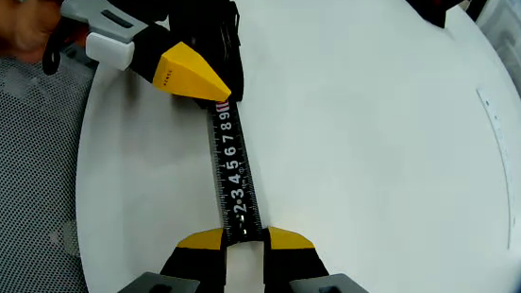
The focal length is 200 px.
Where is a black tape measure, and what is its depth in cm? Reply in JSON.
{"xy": [242, 226], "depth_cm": 10.4}
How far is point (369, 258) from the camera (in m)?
0.106
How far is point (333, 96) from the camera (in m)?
0.162
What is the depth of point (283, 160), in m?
0.145
